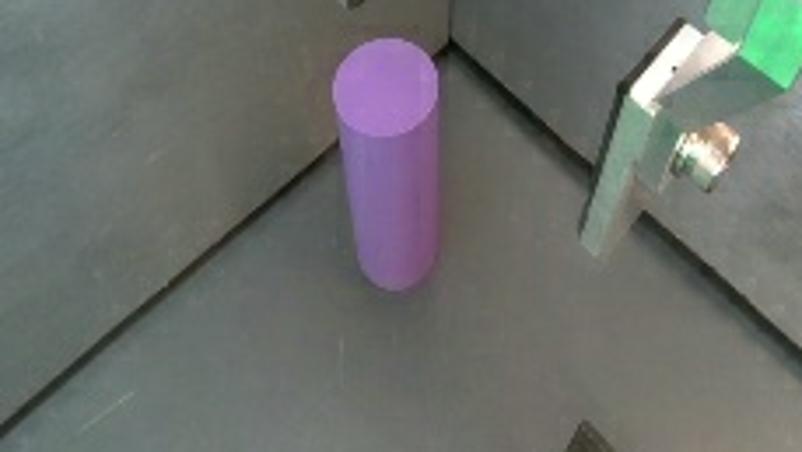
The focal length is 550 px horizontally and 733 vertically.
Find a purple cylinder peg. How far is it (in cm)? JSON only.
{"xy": [383, 92], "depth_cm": 25.6}
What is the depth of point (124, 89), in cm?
30.0
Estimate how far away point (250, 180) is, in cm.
33.7
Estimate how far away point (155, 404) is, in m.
0.29
